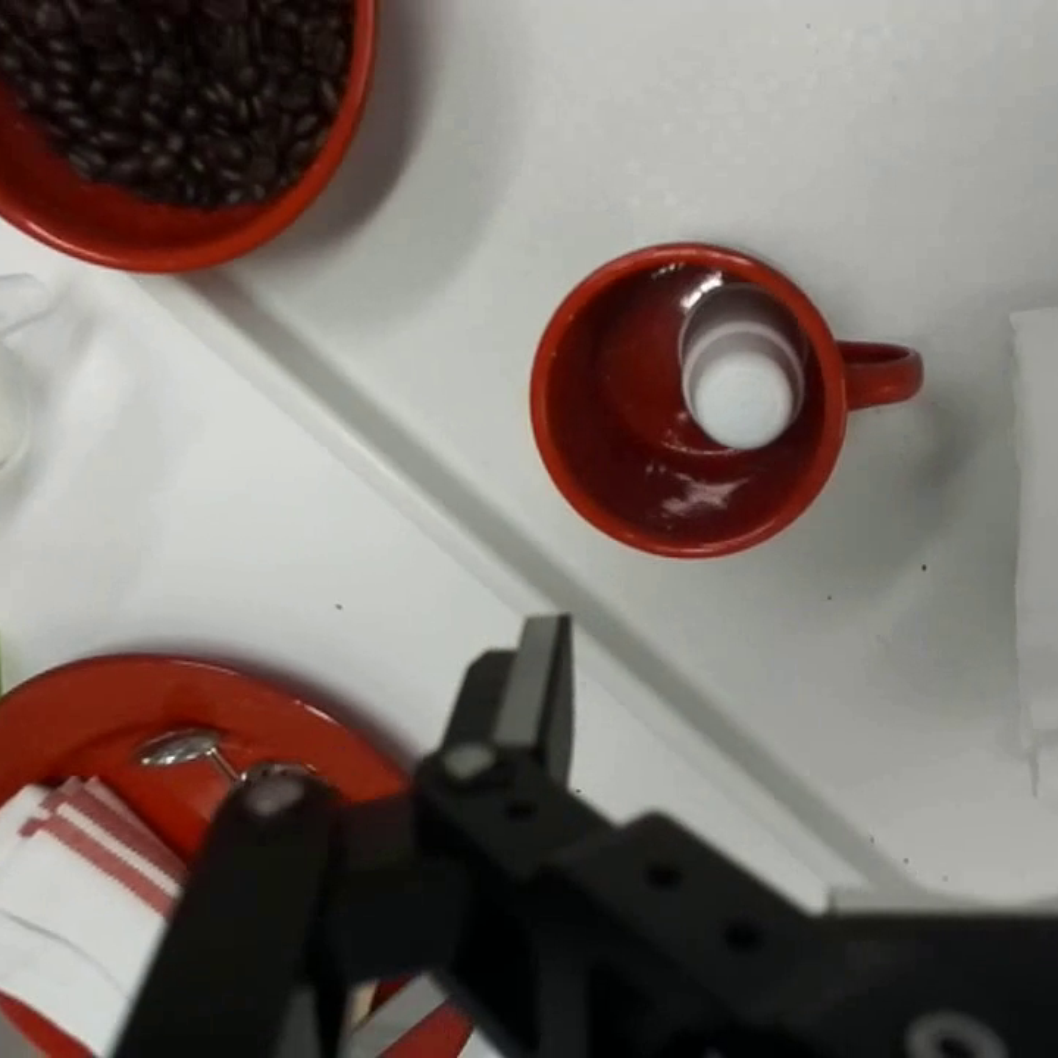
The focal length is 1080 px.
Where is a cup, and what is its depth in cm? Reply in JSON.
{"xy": [692, 497], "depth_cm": 36.2}
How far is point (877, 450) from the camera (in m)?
0.38
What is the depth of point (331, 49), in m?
0.33
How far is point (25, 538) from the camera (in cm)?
44.5
